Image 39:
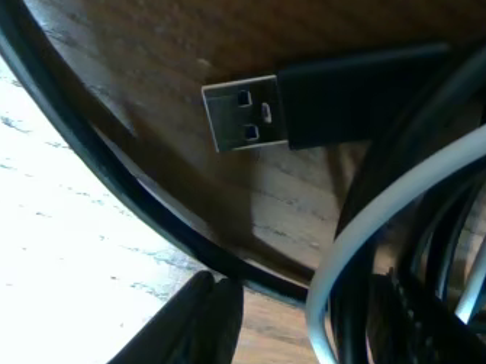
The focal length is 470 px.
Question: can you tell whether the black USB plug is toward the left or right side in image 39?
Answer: Right

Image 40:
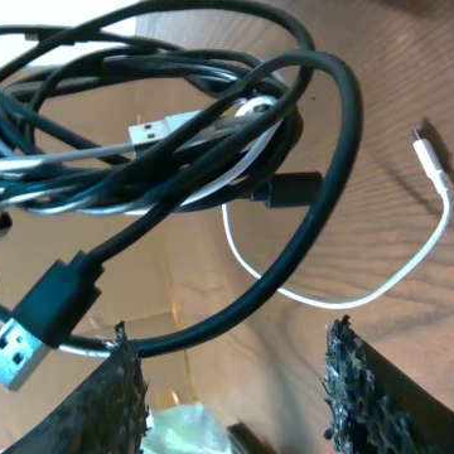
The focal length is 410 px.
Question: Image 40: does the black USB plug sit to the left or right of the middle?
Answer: Left

